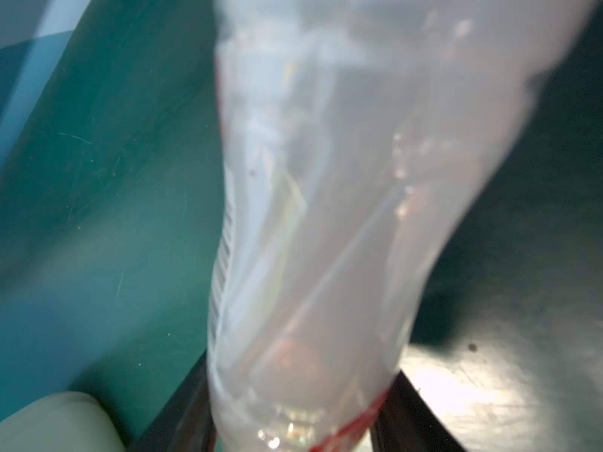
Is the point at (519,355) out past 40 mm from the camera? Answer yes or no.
Yes.
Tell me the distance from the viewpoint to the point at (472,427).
9.9 cm.
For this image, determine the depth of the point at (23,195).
20.3 cm.
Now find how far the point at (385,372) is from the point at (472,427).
5.1 cm.
